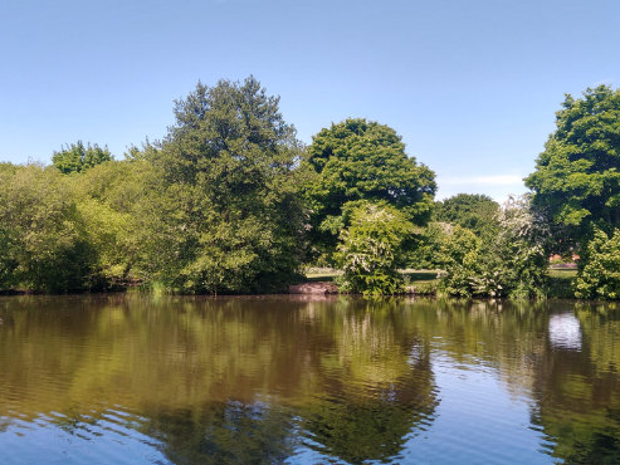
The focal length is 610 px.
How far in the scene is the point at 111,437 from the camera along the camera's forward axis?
41.7 feet

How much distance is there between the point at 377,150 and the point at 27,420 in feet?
145

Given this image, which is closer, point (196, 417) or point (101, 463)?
point (101, 463)

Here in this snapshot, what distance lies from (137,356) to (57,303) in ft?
70.9

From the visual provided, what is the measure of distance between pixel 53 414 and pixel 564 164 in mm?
40979

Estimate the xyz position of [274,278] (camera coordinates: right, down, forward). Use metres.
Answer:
(-2.96, 3.90, 51.50)

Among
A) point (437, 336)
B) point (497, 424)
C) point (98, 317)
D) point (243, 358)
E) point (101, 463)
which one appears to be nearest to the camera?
point (101, 463)

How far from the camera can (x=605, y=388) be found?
17032 mm

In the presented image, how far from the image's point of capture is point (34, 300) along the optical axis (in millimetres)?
42159

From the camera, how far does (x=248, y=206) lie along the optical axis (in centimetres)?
4689

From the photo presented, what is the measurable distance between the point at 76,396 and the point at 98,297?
106 ft

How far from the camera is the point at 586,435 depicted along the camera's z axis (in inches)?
512

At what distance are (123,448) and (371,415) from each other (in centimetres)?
579

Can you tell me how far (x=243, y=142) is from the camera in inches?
1860

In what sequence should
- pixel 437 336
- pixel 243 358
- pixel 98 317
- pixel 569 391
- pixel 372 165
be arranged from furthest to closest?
pixel 372 165, pixel 98 317, pixel 437 336, pixel 243 358, pixel 569 391

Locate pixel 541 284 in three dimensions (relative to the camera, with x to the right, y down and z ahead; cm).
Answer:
(1788, 402, 4640)

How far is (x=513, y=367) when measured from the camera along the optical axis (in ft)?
66.0

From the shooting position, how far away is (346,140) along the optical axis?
5599cm

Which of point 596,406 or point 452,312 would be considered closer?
point 596,406

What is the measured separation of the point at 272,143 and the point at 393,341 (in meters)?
26.3

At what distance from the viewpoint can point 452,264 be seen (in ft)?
159

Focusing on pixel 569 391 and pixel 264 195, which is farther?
pixel 264 195

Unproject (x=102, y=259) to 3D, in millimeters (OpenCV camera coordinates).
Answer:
(-16835, 2196, 49549)
